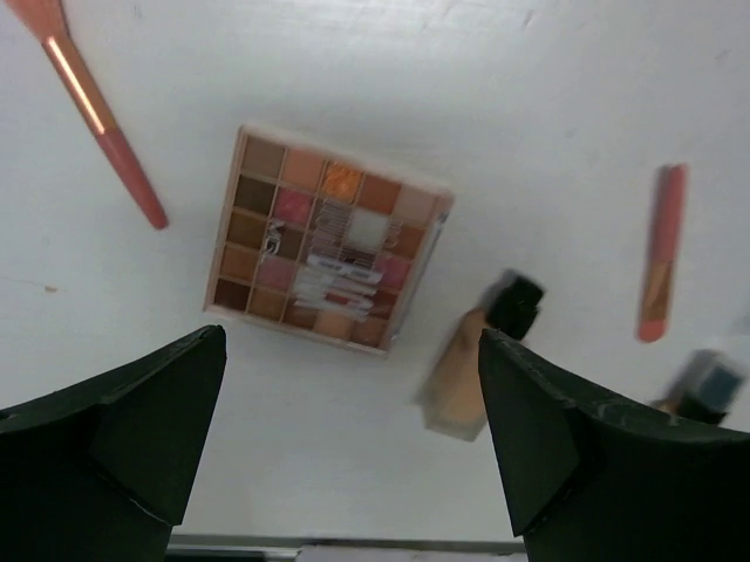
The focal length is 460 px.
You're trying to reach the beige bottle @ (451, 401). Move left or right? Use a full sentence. Relative to the gripper, the beige bottle @ (451, 401) is on the right.
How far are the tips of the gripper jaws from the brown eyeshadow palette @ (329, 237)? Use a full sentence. The Euclidean distance from the gripper fingertips to the brown eyeshadow palette @ (329, 237) is 9.5 cm.
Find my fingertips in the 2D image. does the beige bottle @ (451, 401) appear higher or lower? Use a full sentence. The beige bottle @ (451, 401) is lower in the 2D image.
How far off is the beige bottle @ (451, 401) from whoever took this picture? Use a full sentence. The beige bottle @ (451, 401) sits 25.3 cm from the camera.
